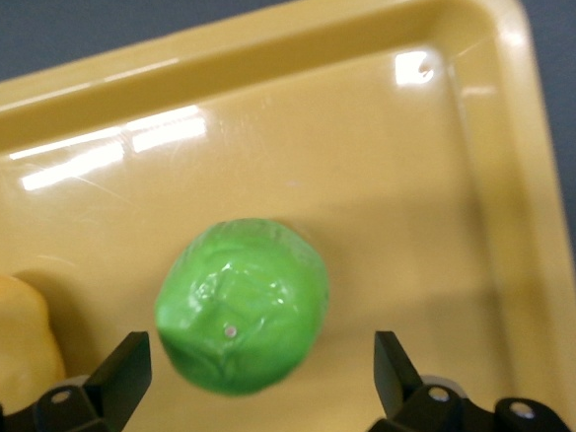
[INFO] range to the spot at (x=564, y=252) (cm): 18
[INFO] range to the spot at (x=4, y=39) (cm): 20
[INFO] range to the spot at (x=369, y=27) (cm): 18
[INFO] range to the spot at (x=107, y=275) (cm): 21
[INFO] range to the spot at (x=362, y=32) (cm): 18
